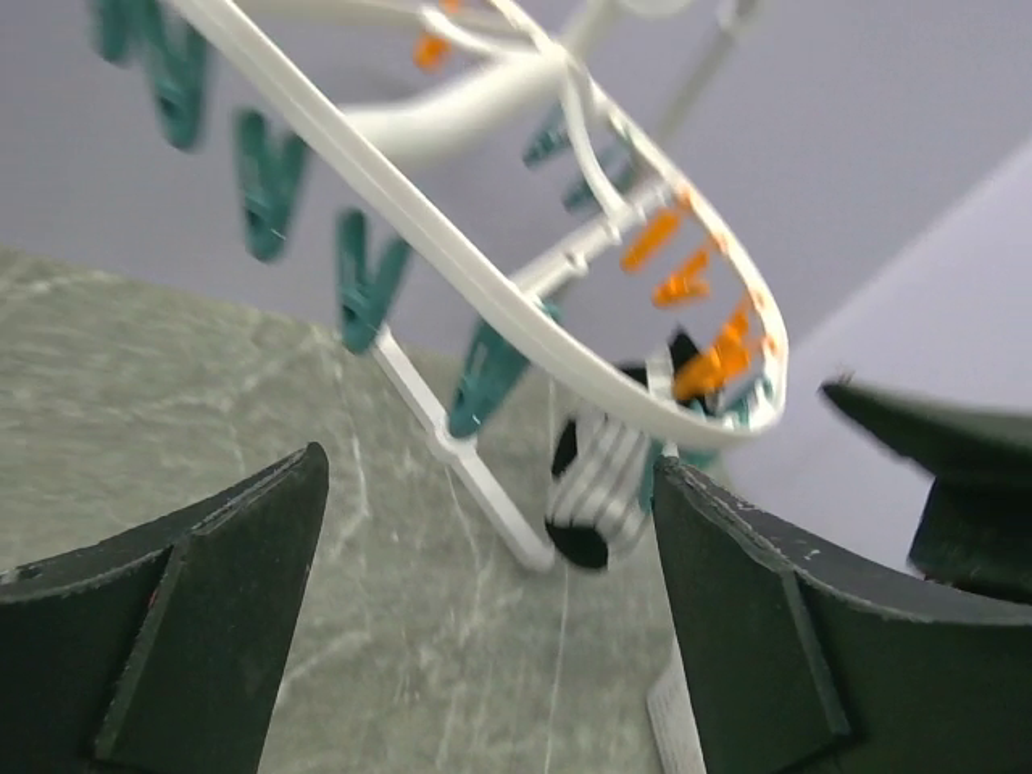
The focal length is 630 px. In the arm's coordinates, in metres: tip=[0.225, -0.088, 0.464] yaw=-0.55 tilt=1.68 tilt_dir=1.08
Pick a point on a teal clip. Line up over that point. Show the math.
Teal clip: at (366, 299)
Where the gripper would land: below the image
Error right in the image: about -0.027 m
Error up in the image: about 0.144 m
Image right, in the arm's axes = (cos(yaw), sin(yaw)) = (cos(-0.55), sin(-0.55)) = (0.853, -0.523)
Image up, in the arm's axes = (-sin(yaw), cos(yaw)) = (0.523, 0.853)
Move = error right * image right + error up * image up = -0.027 * (0.853, -0.523) + 0.144 * (0.523, 0.853) = (0.052, 0.137) m
Target = tip + move = (0.225, -0.088) + (0.052, 0.137) = (0.277, 0.049) m
Length of the move = sqrt(0.052^2 + 0.137^2) = 0.147 m
Lined up to begin with (within 0.02 m)? 0.147 >= 0.02, so no
